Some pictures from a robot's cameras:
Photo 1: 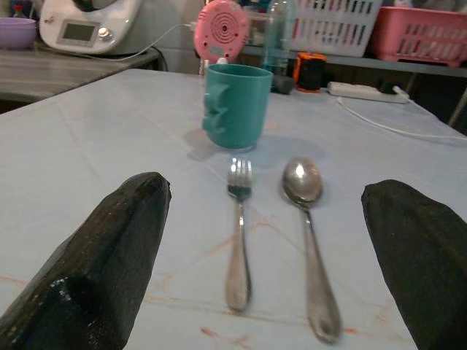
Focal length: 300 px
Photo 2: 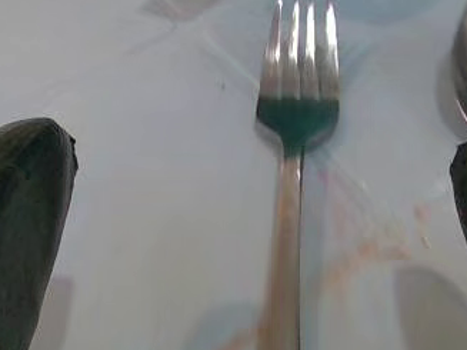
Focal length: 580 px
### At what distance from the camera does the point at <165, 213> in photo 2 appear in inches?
5.3 inches

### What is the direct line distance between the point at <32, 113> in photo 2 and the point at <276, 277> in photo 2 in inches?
3.6 inches

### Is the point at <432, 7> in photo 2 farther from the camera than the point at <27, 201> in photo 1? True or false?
false

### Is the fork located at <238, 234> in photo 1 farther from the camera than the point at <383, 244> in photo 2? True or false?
true

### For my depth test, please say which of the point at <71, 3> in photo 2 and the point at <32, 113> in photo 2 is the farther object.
the point at <71, 3> in photo 2

